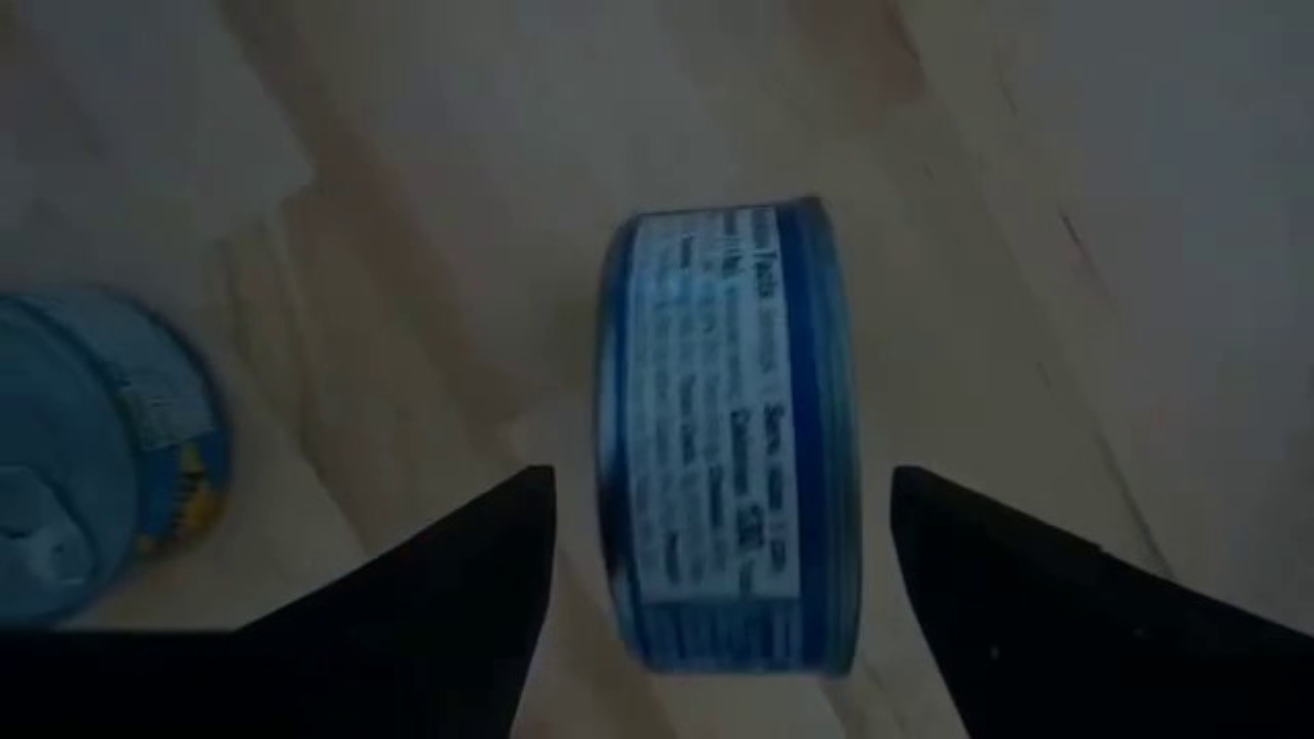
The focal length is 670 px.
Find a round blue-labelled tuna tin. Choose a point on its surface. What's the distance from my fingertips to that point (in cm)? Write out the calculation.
Where the fingertips would meet: at (723, 487), depth ≈ 10.9 cm
Round blue-labelled tuna tin: at (727, 444), depth ≈ 9.7 cm
Ahead = object depth − fingertip depth = 9.7 − 10.9 = -1.2 cm
Right of the fingertips ≈ -0.1 cm
Down from the fingertips ≈ -0.8 cm
Distance = √(ahead² + right² + down²) = √((-1.2)² + (-0.1)² + (-0.8)²) = 1.4 cm
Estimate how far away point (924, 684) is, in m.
0.180
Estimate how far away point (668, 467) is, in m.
0.098
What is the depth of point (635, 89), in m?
0.162
